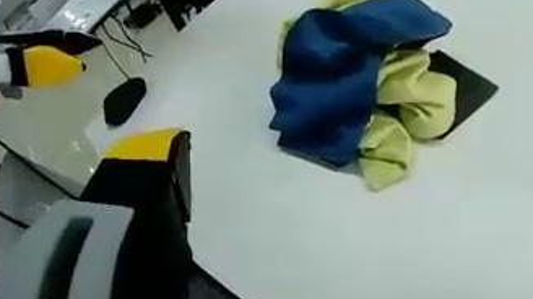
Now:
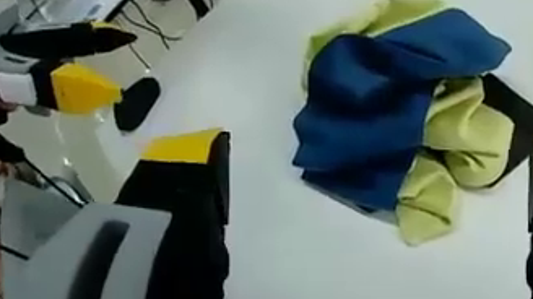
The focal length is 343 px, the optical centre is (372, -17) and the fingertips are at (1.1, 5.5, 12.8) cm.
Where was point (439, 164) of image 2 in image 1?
[394, 119]
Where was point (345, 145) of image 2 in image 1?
[314, 107]
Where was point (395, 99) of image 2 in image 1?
[353, 62]
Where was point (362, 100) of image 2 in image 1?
[326, 63]
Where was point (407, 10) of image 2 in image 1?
out of view
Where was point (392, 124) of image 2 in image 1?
[351, 84]
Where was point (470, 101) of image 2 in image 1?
[417, 65]
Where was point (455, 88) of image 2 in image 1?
[404, 55]
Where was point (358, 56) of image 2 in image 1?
[323, 27]
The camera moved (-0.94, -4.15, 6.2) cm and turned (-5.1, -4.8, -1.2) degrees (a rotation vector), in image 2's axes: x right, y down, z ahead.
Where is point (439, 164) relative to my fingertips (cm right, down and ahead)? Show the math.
Same point in image 1: (394, 119)
Lens distortion: too large to triangulate
Depth by eye ~ 22.9 cm
Right of the camera ~ 5.0 cm
Down from the camera ~ 13.7 cm
Offset = (right, down, depth) - fingertips = (5.0, 13.7, 22.9) - (1.1, 5.5, 12.8) = (3.9, 8.2, 10.1) cm
If I closed now, would that point be between the fingertips? no
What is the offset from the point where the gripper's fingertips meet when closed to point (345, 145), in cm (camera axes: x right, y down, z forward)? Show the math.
Same point in image 1: (314, 107)
Lens distortion: too large to triangulate
Depth by eye ~ 23.2 cm
Right of the camera ~ -2.0 cm
Down from the camera ~ 11.9 cm
Offset = (right, down, depth) - fingertips = (-2.0, 11.9, 23.2) - (1.1, 5.5, 12.8) = (-3.1, 6.4, 10.4) cm
If I closed now, would that point be between the fingertips? no
